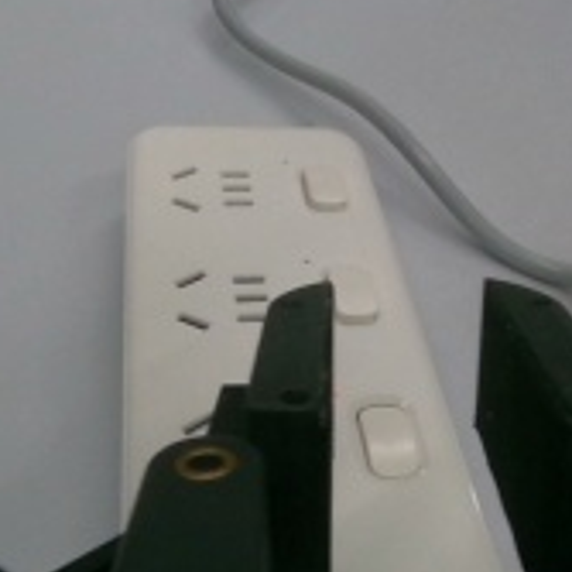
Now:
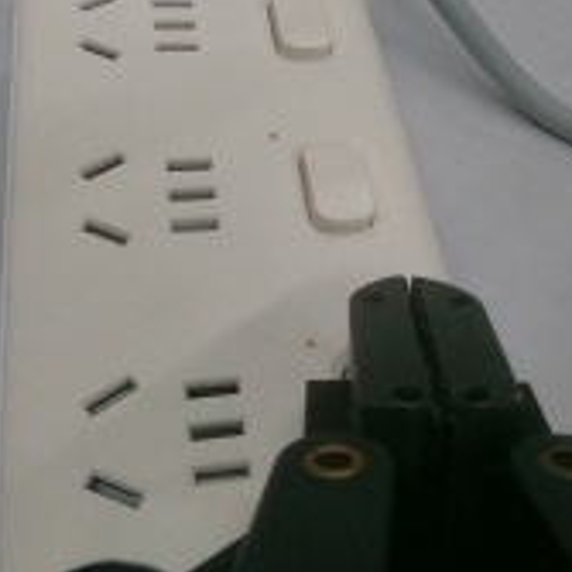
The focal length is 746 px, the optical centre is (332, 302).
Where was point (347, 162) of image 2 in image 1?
[358, 278]
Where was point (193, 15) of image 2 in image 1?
[249, 182]
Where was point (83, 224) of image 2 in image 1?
[178, 316]
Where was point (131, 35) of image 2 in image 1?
[207, 195]
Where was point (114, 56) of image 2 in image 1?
[196, 209]
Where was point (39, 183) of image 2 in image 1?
[147, 289]
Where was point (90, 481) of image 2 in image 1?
hidden
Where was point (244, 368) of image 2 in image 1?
hidden
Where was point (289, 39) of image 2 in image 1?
[316, 197]
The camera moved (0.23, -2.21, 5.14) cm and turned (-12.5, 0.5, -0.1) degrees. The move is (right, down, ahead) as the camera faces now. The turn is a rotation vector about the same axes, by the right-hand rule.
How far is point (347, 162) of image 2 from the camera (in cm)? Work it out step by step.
Same point in image 1: (358, 278)
Lens distortion: small
With the camera's turn undone = (358, 278) rotated by (12.5, -0.5, 0.1) degrees = (352, 111)
Disparity in y = 111 - 162 = -51 px
Pixels from centre = 111 - 302 = -191 px
Depth = (focal length × move down - pixels from centre × move ahead) / disparity = (746 × (-2.21) - (-191) × 5.14) / (-51) = (-1648.66 - (-981.74)) / (-51) = -666.92 / (-51) = 13.1 cm
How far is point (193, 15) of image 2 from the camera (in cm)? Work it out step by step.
Same point in image 1: (249, 182)
Lens distortion: small
With the camera's turn undone = (249, 182) rotated by (12.5, -0.5, 0.1) degrees = (237, 6)
Disparity in x = 237 - 193 = 44 px
Pixels from centre = 237 - 332 = -95 px
Depth = (focal length × move right - pixels from centre × move ahead) / disparity = (746 × 0.23 - (-95) × 5.14) / 44 = (171.58 - (-488.3)) / 44 = 659.88 / 44 = 15.0 cm
